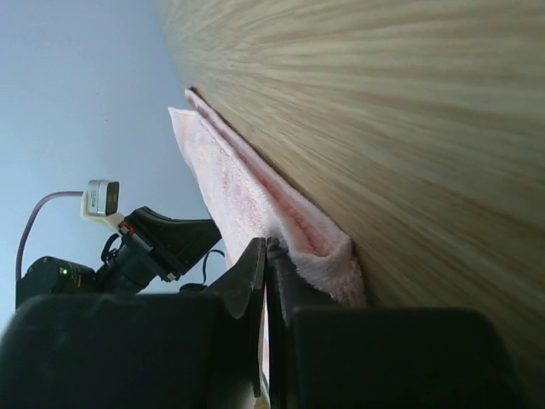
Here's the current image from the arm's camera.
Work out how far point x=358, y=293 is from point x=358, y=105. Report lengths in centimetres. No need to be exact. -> approx. 5cm
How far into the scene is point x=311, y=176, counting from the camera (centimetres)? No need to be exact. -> approx. 10cm
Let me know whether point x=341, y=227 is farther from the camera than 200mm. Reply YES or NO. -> NO
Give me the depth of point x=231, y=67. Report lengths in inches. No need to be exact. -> approx. 6in
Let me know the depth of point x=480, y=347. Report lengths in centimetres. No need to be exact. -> approx. 3cm
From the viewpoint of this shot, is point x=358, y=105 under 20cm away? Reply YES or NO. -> YES
